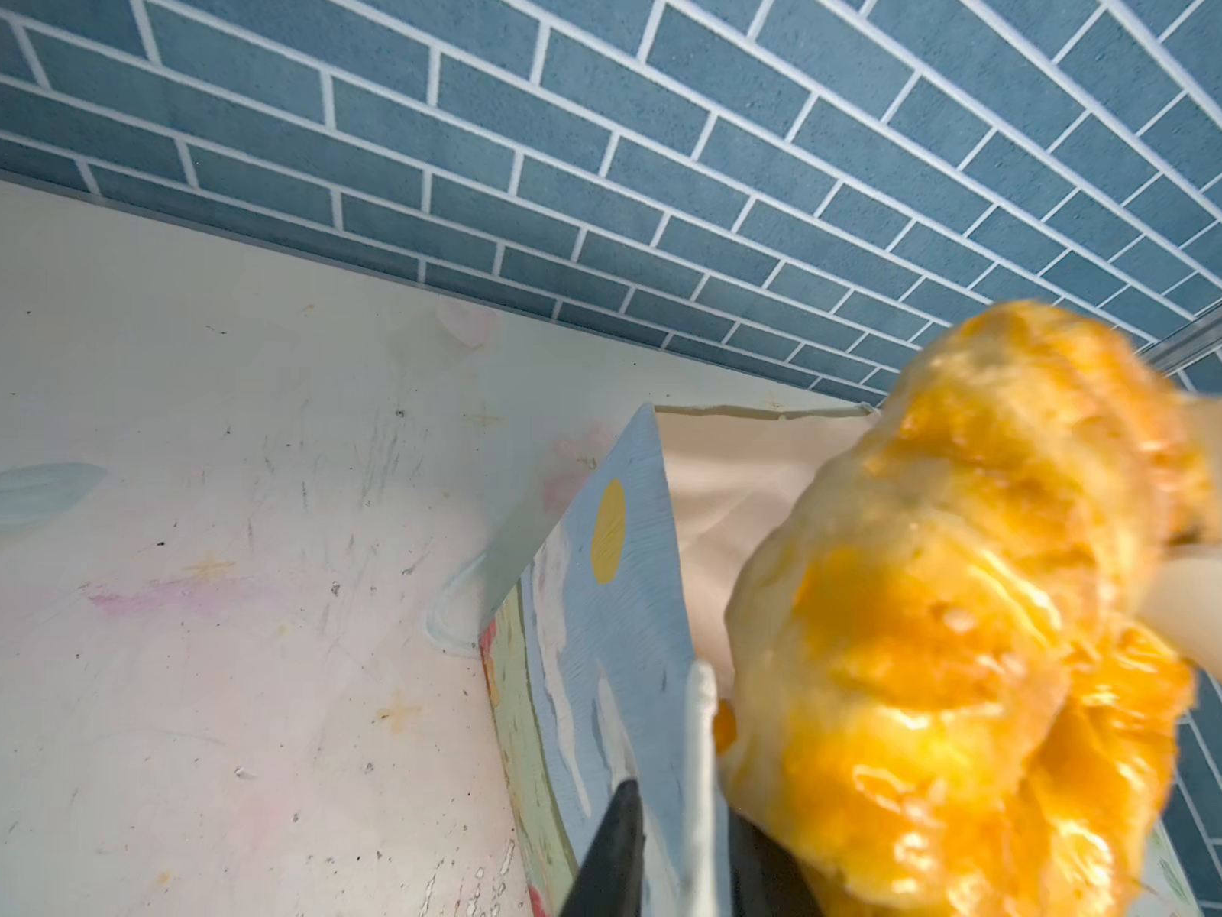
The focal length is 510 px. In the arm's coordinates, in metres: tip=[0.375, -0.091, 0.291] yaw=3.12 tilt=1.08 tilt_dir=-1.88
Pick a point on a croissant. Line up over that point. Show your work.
Croissant: pixel (1017, 466)
Where the gripper would land: (461, 824)
Offset right in the image ≈ 0.029 m
Offset up in the image ≈ 0.041 m
Image right, in the arm's axes = (cos(yaw), sin(yaw)) = (cos(3.12), sin(3.12)) = (-1.000, 0.022)
Image up, in the arm's axes = (-sin(yaw), cos(yaw)) = (-0.022, -1.000)
Move = offset right * image right + offset up * image up = 0.029 * (-1.000, 0.022) + 0.041 * (-0.022, -1.000) = (-0.030, -0.040) m
Target = tip + move = (0.375, -0.091) + (-0.030, -0.040) = (0.345, -0.131) m
Length of the move = sqrt((-0.030)^2 + (-0.040)^2) = 0.050 m
Lined up to begin with (within 0.02 m)? 0.050 >= 0.02, so no
